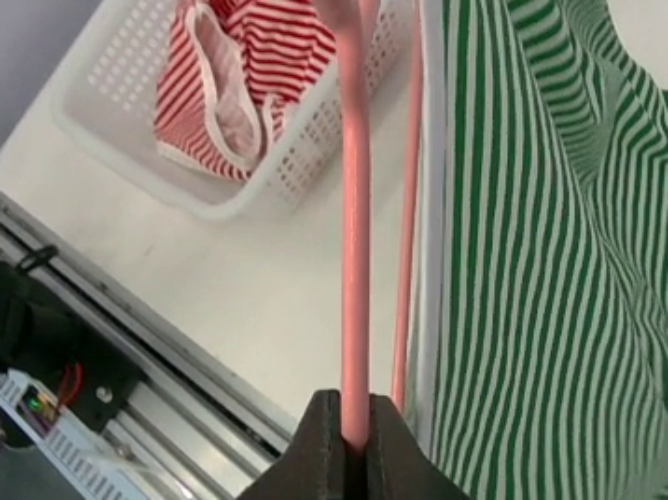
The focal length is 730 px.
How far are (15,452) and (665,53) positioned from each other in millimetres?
660

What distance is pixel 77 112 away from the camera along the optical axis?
0.68 metres

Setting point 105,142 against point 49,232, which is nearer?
point 105,142

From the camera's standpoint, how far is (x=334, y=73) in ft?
1.80

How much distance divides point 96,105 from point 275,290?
24.7cm

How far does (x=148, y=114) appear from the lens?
73.3cm

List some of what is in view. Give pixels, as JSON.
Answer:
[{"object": "striped cloth", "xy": [583, 224]}]

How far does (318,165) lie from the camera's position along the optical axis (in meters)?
0.63

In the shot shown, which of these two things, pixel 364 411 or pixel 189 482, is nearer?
pixel 364 411

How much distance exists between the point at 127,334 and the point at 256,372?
0.15 meters

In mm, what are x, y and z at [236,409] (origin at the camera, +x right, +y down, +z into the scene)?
(-81, 133, 602)

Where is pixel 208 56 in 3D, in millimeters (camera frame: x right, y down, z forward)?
(-115, -176, 692)

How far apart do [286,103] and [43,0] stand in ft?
1.37

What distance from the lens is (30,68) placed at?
0.90 metres

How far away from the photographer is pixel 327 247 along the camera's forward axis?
61.8cm

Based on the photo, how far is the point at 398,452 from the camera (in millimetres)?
104

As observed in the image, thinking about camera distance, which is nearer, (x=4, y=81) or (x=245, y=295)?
(x=245, y=295)

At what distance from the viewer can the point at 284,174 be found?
0.58 m
